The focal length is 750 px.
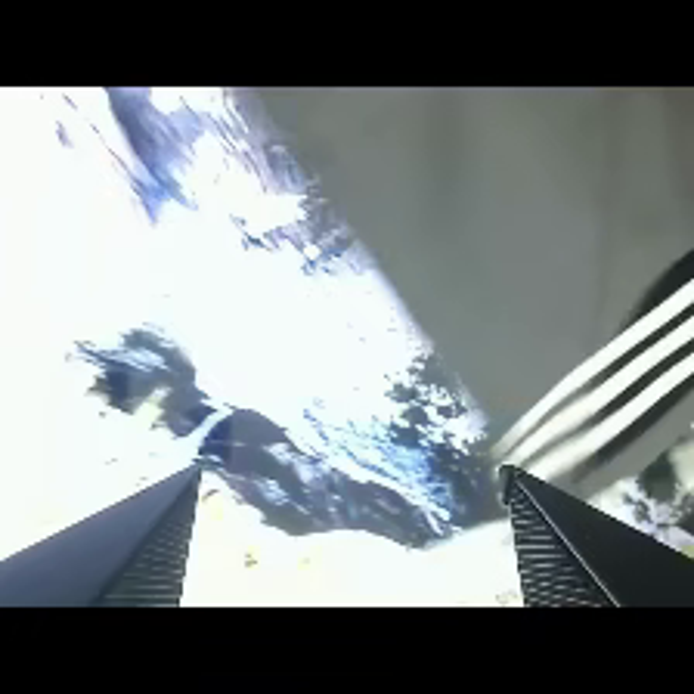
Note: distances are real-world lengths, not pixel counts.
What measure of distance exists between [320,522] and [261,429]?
71mm

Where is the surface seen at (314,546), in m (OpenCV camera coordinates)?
(-0.006, 0.116, 0.460)

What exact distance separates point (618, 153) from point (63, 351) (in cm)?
32.6

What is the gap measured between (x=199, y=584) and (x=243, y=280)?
189 mm

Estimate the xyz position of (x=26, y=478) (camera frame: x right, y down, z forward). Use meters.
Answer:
(-0.171, 0.069, 0.427)

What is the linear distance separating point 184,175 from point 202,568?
0.763ft

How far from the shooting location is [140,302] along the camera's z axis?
41.0 centimetres

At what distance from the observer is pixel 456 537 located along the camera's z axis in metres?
0.467

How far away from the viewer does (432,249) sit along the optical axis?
41.9cm

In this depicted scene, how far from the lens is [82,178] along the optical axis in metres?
0.395

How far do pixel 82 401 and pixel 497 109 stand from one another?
280 millimetres

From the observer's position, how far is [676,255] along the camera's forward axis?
430 millimetres

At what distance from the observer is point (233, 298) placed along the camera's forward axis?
416 millimetres

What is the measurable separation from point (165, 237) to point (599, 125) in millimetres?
244

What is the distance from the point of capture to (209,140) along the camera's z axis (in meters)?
0.396

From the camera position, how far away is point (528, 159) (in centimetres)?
40.9

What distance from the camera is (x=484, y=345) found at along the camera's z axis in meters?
0.438

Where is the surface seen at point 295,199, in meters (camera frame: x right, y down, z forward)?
(-0.015, -0.087, 0.406)
